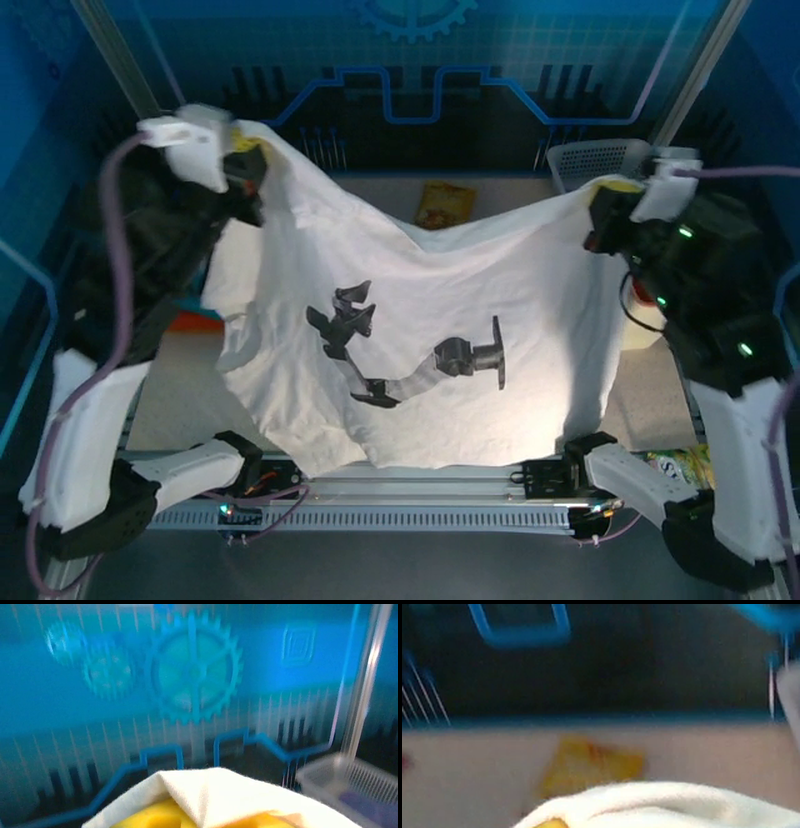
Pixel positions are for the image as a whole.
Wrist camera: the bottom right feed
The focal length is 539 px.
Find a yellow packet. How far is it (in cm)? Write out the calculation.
Pixel: (585, 767)
Edges: (546, 770), (633, 751)
Apparent size = √((633 − 546)² + (770 − 751)²) = 89 px
Actual size ≈ 11.8 cm
Distance = focal length × actual size ÷ apparent size = 539 × 11.8 ÷ 89 = 71.5 cm
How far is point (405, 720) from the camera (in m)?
0.90
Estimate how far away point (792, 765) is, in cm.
66.8
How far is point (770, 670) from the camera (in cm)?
71.1
